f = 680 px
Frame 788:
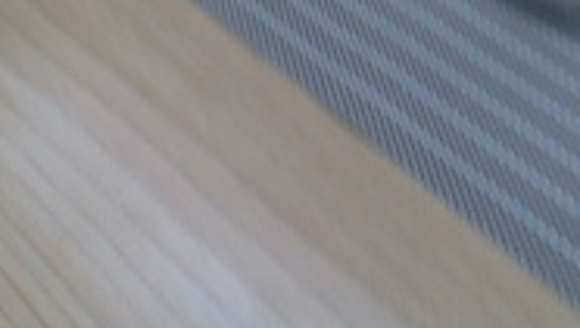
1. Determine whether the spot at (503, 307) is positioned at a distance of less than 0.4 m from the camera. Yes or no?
Yes.
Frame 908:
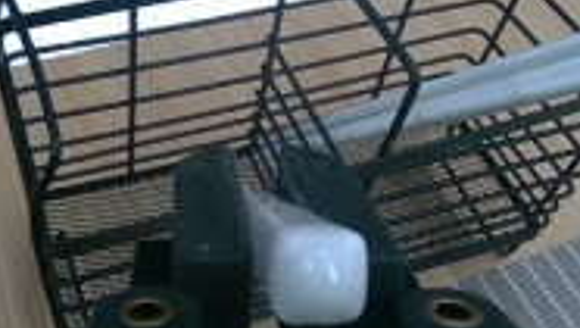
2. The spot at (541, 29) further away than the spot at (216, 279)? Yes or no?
Yes.
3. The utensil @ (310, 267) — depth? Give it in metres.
0.074 m, roughly.
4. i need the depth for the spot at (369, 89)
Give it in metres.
It's roughly 0.380 m from the lens.
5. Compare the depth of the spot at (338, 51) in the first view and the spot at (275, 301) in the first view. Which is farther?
The more distant is the spot at (338, 51) in the first view.
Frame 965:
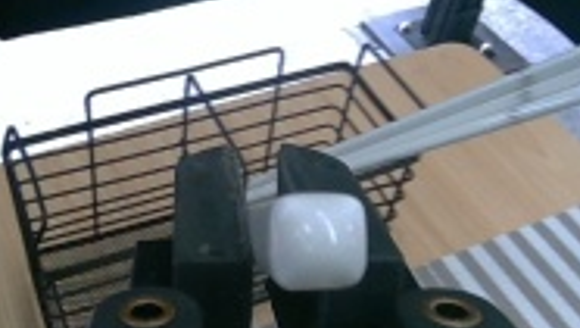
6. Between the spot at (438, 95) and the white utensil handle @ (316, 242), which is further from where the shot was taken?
The spot at (438, 95) is further away.
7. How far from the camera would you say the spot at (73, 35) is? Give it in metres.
Around 1.532 m.
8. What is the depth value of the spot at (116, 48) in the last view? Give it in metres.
Roughly 1.523 m.
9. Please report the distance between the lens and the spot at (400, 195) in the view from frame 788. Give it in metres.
0.195 m, roughly.
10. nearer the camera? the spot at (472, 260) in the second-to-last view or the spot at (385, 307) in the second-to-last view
Should be the spot at (385, 307) in the second-to-last view.
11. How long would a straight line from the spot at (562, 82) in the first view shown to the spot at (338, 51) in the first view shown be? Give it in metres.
They're about 0.070 m apart.
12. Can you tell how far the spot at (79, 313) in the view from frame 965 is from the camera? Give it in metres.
It's about 0.405 m away.
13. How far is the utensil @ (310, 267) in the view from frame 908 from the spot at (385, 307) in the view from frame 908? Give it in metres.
I'd say 0.010 m.
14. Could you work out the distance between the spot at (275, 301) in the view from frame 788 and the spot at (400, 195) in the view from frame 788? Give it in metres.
Looks like 0.048 m.
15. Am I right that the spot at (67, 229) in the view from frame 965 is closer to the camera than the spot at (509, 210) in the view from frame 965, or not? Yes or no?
Yes.
